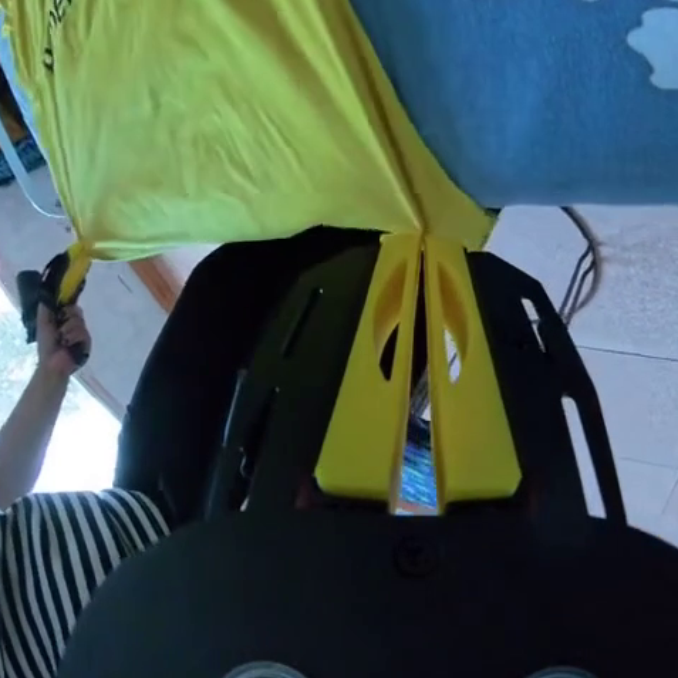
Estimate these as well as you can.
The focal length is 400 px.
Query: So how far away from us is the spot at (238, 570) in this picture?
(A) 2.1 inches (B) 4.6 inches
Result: A
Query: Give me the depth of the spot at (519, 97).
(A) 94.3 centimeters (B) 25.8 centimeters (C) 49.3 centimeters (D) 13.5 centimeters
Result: D
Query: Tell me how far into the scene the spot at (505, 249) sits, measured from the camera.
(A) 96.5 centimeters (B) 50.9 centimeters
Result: A
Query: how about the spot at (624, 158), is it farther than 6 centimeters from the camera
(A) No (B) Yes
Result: B
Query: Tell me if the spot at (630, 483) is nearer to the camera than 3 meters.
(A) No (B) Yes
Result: B
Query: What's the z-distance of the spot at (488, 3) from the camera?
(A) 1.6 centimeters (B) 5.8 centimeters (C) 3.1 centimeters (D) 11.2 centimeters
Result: D
